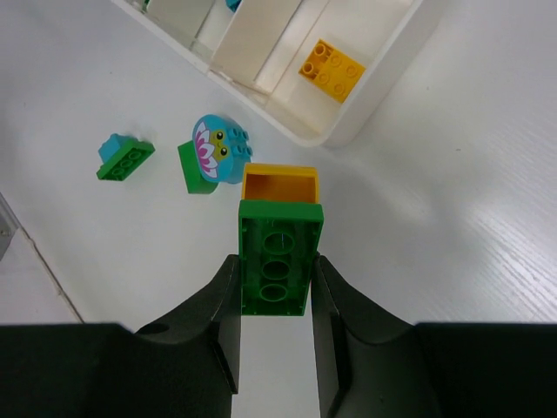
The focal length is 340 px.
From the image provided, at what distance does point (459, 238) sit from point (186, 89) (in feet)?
0.974

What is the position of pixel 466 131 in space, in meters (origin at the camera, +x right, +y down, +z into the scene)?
(0.135, -0.061, 0.251)

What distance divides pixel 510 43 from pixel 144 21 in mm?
267

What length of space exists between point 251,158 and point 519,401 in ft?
1.021

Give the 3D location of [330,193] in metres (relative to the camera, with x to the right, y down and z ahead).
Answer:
(0.039, -0.017, 0.297)

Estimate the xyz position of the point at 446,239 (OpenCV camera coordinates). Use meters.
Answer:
(0.123, 0.020, 0.260)

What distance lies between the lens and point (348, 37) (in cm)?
28.4

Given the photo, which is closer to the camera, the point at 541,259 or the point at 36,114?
the point at 541,259

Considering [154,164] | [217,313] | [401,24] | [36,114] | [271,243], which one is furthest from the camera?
[36,114]

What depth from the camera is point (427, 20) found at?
220mm

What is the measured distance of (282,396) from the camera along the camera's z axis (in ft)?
1.063

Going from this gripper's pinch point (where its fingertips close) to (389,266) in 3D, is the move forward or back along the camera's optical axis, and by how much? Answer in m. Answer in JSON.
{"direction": "forward", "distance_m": 0.129}

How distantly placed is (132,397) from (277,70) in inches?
12.20

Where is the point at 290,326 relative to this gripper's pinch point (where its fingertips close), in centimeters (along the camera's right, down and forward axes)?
(0.8, 8.3, 16.9)

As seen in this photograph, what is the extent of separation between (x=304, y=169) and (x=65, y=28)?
1.538 ft

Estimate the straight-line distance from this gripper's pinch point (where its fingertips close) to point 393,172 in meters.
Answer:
0.164

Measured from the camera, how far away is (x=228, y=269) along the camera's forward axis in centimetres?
12.4

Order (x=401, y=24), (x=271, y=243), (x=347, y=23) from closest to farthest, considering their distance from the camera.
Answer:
(x=271, y=243) → (x=401, y=24) → (x=347, y=23)

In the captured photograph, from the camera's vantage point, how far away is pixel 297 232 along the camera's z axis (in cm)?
13.3

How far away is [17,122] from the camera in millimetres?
493

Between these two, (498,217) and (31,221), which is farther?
(31,221)

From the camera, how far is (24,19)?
0.477 m

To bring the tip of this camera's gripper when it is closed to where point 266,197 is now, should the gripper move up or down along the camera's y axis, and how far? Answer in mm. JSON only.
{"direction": "up", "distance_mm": 28}

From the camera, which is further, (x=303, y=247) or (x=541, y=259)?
(x=541, y=259)

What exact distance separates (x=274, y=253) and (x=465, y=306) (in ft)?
0.637

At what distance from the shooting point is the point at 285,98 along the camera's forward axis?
309 millimetres

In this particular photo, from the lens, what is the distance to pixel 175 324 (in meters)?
0.076
